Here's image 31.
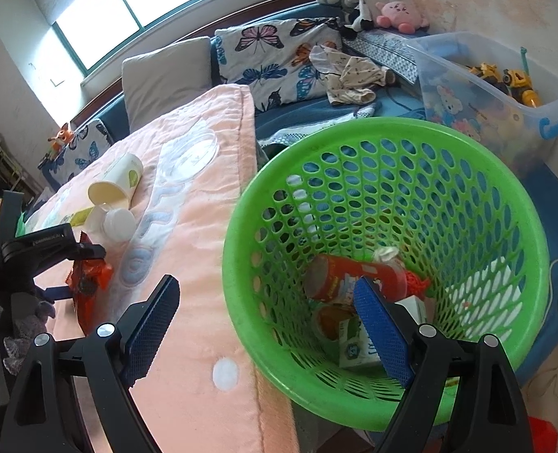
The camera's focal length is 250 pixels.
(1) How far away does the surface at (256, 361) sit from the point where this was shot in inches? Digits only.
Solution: 5.3
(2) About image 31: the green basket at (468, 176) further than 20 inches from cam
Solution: No
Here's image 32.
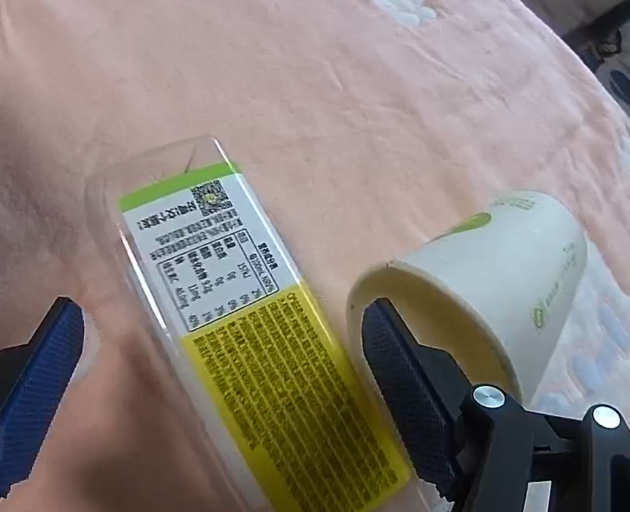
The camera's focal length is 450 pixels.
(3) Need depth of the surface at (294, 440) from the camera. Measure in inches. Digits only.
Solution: 3.8
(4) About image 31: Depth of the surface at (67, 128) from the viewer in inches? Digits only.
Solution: 43.0
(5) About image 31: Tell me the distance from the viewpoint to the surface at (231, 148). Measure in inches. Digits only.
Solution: 12.1
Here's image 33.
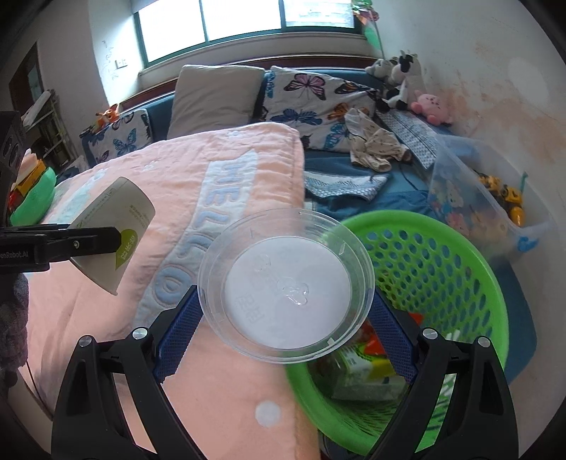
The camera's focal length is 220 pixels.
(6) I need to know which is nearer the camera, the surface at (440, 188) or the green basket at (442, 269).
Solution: green basket at (442, 269)
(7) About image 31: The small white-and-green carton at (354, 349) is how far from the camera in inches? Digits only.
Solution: 10.4
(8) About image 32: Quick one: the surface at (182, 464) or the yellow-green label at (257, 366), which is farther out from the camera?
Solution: surface at (182, 464)
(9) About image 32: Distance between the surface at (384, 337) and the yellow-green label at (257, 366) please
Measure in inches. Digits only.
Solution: 1.2
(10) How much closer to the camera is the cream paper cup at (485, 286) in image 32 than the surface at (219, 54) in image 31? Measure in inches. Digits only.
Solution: 32.1
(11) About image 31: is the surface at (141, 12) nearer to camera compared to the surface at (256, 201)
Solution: No
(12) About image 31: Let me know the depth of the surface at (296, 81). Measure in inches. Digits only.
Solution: 35.5
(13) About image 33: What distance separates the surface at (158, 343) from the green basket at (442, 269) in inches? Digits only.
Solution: 12.7
